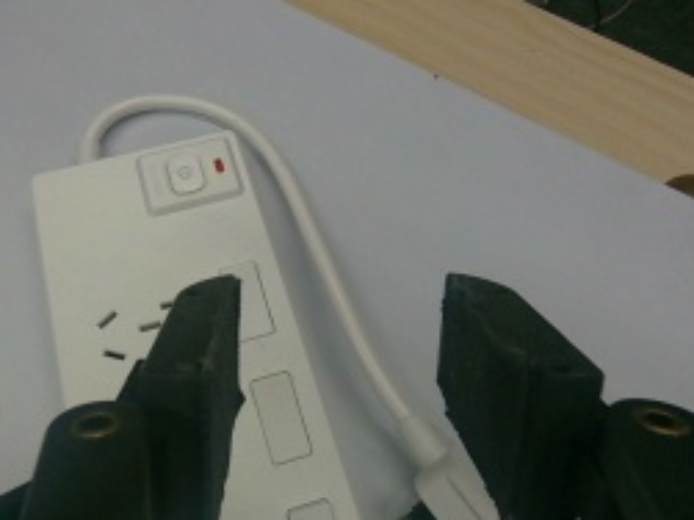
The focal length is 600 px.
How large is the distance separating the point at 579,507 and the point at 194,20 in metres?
0.295

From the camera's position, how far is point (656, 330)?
258mm

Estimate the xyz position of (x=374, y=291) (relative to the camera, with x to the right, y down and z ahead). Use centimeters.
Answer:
(1.1, 1.3, 25.1)

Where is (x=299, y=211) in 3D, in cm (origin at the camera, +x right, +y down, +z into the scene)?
(-2.0, -2.0, 25.0)

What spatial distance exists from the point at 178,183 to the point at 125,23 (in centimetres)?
12.2

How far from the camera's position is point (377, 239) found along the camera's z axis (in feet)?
0.861

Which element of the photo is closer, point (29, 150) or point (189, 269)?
point (189, 269)

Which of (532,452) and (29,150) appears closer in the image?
(532,452)

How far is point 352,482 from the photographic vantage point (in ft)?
0.711

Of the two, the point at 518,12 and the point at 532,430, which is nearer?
the point at 532,430

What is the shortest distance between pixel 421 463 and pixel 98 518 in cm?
16.2

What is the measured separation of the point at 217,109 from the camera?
275mm

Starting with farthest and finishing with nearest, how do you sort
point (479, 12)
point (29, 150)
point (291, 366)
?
1. point (479, 12)
2. point (29, 150)
3. point (291, 366)

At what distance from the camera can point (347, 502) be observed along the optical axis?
7.52 inches

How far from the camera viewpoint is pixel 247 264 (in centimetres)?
22.2

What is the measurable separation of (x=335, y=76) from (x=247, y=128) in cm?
5.7

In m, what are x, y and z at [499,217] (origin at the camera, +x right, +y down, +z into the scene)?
(0.066, -0.019, 0.274)

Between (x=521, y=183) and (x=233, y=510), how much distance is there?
0.616 ft

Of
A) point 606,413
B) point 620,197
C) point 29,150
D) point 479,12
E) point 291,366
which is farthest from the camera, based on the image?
point 479,12

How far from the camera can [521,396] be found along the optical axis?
7.8 cm

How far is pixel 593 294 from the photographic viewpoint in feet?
0.859

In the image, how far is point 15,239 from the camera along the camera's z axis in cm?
24.3

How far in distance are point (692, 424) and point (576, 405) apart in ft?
0.039
